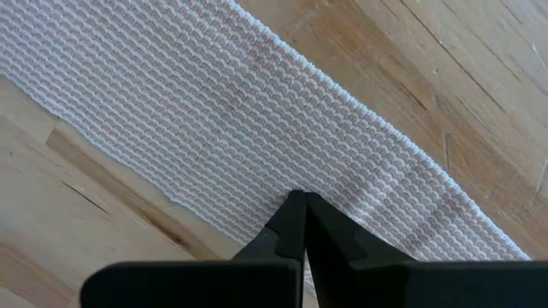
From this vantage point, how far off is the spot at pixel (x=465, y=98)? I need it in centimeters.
around 8.6cm
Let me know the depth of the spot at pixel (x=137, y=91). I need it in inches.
around 3.6in
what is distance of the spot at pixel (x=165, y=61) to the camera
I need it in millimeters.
around 88mm
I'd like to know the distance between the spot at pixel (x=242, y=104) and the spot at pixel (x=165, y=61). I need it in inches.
around 1.1in
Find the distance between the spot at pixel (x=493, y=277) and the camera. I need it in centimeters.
around 3.6cm
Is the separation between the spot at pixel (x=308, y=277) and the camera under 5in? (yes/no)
yes
